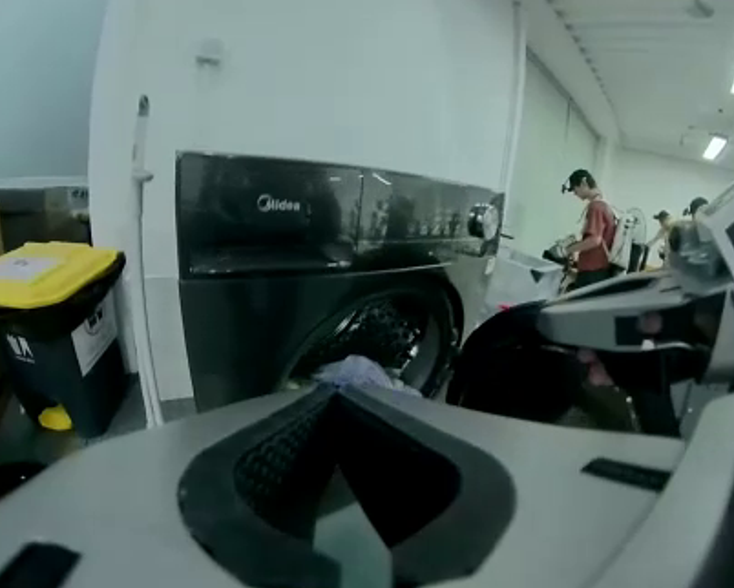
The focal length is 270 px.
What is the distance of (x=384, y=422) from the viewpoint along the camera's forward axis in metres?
0.090

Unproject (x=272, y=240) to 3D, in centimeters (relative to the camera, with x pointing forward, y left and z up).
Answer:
(28.0, 10.1, 5.7)

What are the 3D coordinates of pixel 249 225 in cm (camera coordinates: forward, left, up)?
(26.1, 12.2, 6.9)

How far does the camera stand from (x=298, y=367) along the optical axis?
0.388 m

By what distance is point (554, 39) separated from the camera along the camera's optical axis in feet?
5.460

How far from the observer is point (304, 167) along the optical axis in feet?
0.871

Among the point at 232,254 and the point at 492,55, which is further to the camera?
the point at 492,55

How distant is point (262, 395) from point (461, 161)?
1622mm

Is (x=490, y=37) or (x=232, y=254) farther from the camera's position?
(x=490, y=37)

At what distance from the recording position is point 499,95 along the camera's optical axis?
1.507 meters

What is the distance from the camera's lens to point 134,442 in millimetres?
60

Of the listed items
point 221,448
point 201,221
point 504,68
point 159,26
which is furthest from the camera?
point 504,68

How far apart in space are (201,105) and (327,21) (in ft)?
2.027

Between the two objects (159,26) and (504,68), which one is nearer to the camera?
(159,26)

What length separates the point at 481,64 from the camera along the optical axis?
130.5 cm

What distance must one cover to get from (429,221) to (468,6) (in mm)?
1797

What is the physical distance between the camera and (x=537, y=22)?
1483 millimetres

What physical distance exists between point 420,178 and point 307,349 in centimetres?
28.5

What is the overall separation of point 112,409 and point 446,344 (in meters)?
1.095

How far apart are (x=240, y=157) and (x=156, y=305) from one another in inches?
29.22

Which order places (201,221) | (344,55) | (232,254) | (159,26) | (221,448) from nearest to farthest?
(221,448), (201,221), (232,254), (159,26), (344,55)

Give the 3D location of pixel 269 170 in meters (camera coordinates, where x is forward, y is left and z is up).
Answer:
(0.249, 0.099, 0.124)

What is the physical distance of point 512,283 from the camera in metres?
1.568
